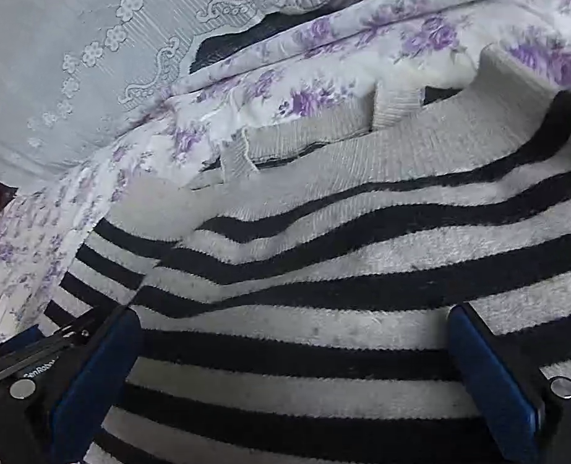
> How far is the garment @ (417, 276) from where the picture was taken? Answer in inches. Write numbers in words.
Five inches.
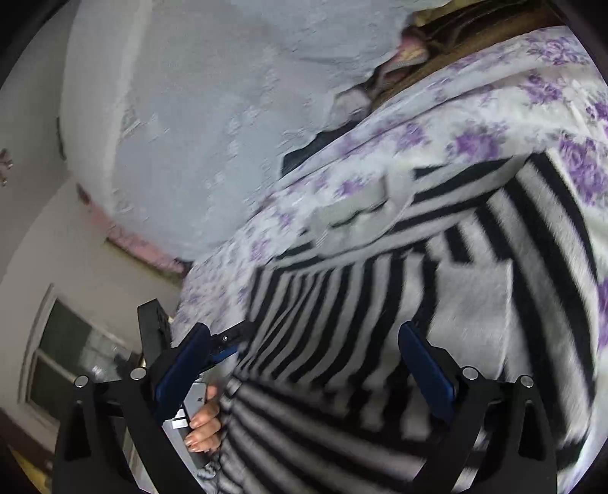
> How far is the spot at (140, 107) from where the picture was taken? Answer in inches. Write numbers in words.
Seventeen inches.
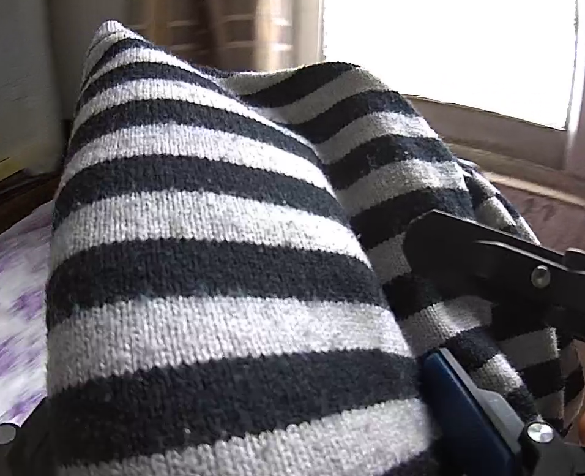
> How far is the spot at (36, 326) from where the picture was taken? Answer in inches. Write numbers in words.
Fifteen inches.
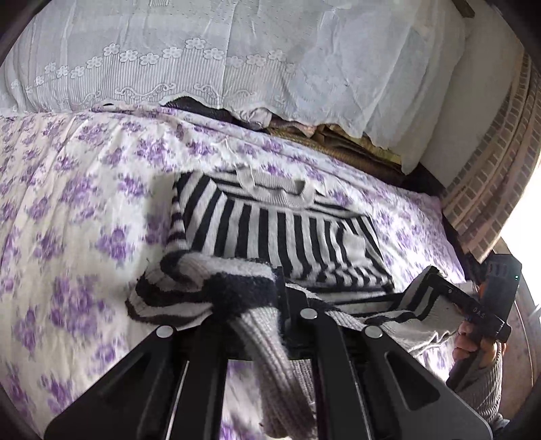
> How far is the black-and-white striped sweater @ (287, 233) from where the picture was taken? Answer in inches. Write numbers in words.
Twelve inches.
